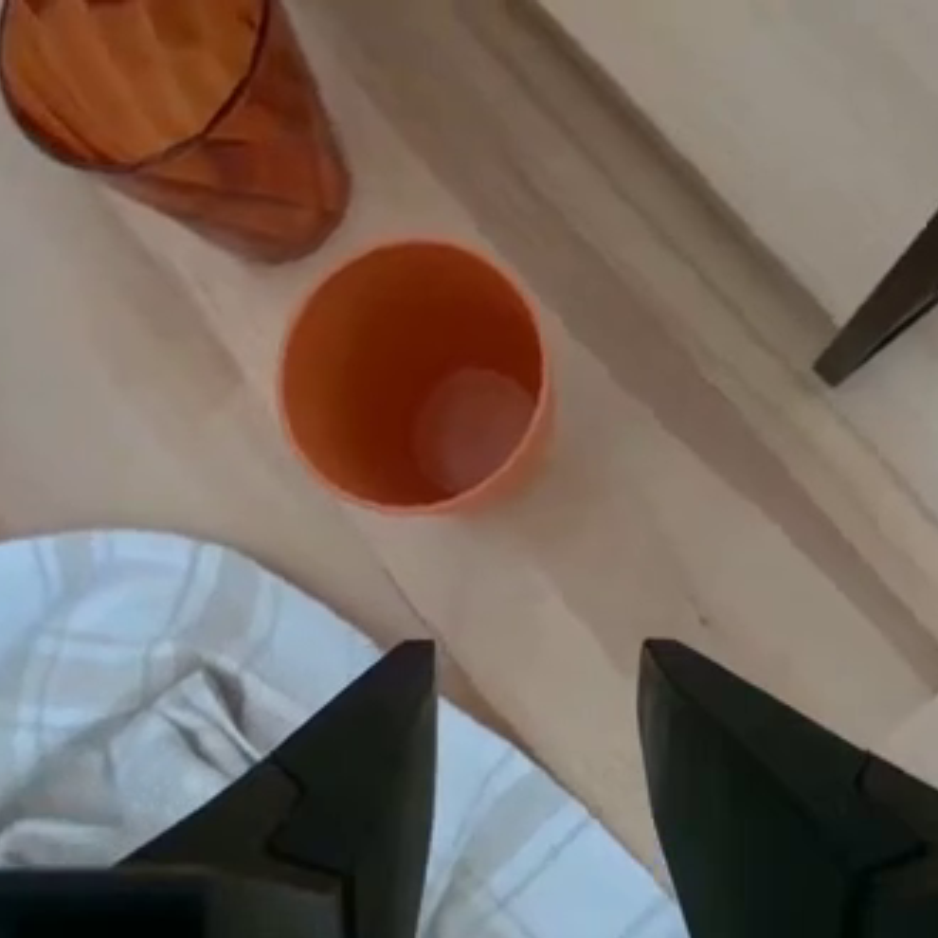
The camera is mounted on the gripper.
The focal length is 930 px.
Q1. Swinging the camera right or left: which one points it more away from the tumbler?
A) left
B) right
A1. B

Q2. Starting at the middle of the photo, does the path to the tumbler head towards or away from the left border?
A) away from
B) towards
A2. B

